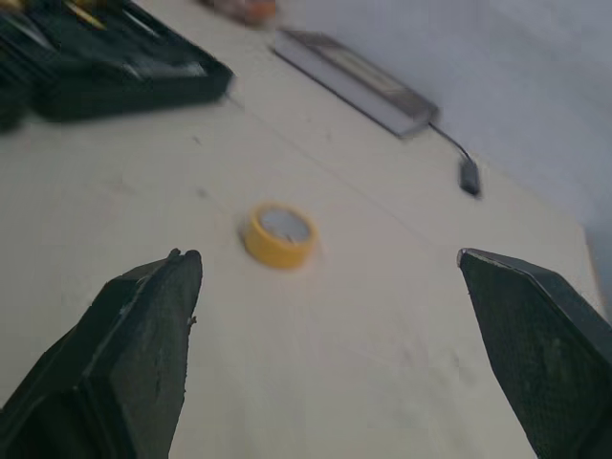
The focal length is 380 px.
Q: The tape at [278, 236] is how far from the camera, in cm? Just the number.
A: 23.7
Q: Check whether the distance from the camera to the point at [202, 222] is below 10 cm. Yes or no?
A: No
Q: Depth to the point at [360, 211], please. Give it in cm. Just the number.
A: 33.2
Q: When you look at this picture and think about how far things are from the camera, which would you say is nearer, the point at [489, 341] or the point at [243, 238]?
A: point at [489, 341]
